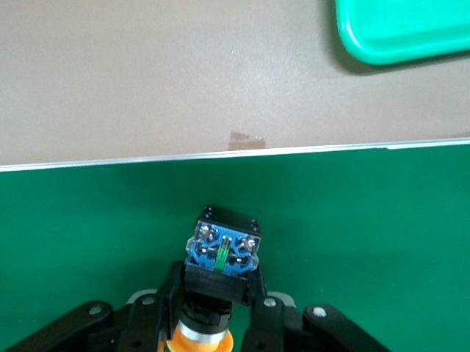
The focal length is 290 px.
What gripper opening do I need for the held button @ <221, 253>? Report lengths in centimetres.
3.4 cm

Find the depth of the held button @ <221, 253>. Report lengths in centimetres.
14.2 cm

